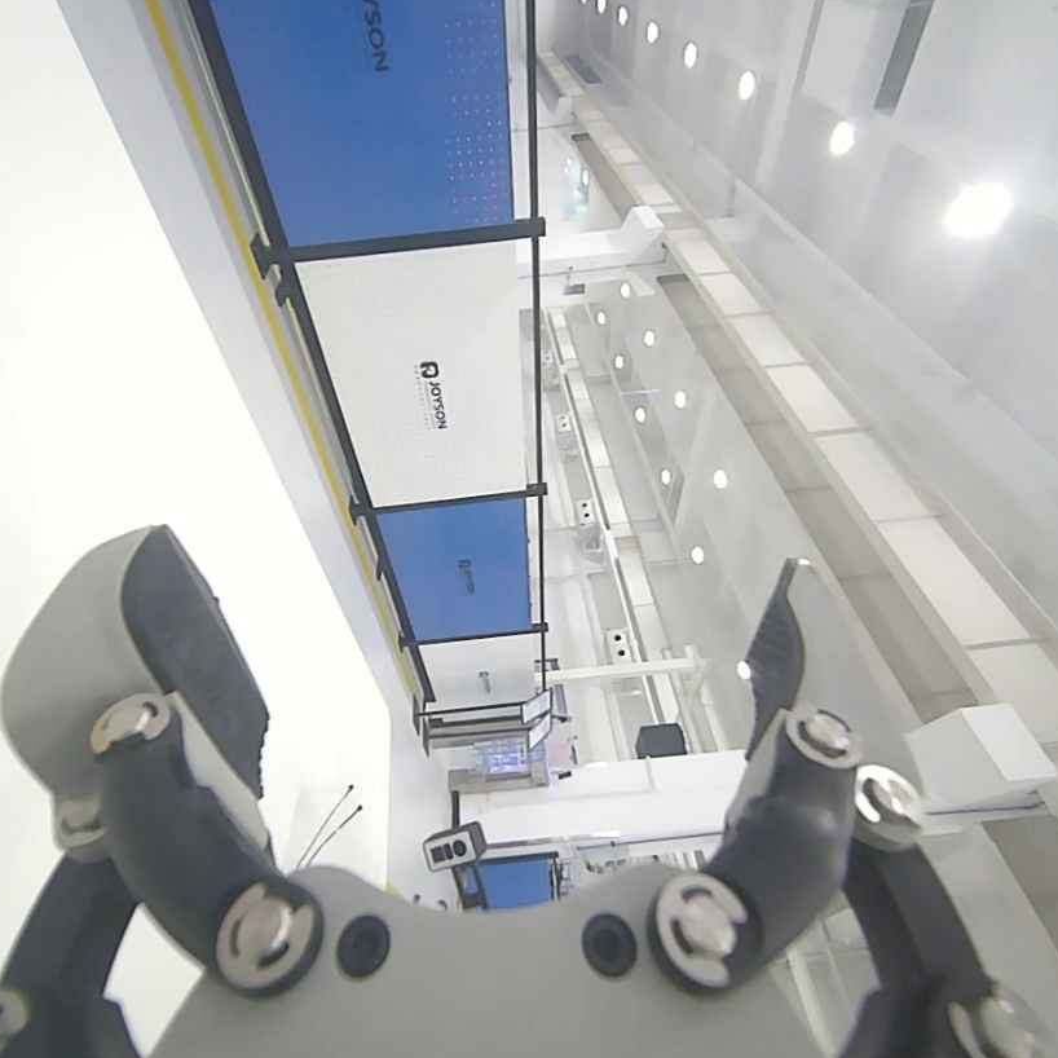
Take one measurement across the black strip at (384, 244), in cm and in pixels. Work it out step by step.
True size: about 89.4 cm
Opposite edges: (267, 258), (545, 225)
Size in pixels = sqrt((545 - 267)^2 + (258 - 225)^2) = 280 px
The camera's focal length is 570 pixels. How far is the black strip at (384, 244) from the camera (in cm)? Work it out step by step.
Depth = focal length * true size / size in pixels = 570 * 89.4 / 280 = 182.0 cm
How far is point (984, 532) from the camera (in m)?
3.754
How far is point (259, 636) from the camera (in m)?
0.493
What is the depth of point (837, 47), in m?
3.900
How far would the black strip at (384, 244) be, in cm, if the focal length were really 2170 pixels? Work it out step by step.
Depth = focal length * true size / size in pixels = 2170 * 89.4 / 280 = 692.9 cm
